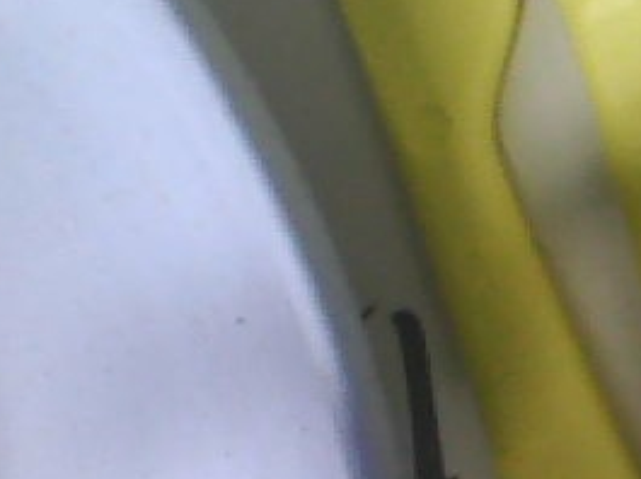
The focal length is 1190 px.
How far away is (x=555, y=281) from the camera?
0.444ft

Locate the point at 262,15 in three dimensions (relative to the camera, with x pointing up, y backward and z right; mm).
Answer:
(29, -156, -7)

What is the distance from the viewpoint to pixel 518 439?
0.136 m

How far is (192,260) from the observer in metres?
0.134

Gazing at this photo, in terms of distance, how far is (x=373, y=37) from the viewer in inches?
5.61

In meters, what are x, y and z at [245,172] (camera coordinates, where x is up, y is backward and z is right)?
(0.007, -0.128, -0.008)

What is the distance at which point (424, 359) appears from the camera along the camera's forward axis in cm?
14.6

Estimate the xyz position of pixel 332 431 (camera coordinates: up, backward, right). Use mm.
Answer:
(-21, -127, 1)

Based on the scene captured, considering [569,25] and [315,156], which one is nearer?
[569,25]

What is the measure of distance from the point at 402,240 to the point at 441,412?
2.2cm

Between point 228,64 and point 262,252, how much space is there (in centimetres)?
2.3

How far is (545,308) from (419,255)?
0.059ft

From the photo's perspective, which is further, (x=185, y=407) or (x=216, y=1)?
(x=216, y=1)

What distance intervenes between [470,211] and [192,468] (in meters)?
0.044

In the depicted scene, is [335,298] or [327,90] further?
[327,90]

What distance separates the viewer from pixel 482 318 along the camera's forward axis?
0.137 metres

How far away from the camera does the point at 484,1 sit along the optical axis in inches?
5.32

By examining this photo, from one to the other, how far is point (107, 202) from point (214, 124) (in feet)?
0.059

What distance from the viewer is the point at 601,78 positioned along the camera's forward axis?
0.130 m

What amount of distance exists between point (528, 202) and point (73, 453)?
0.209 ft

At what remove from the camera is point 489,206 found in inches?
5.40
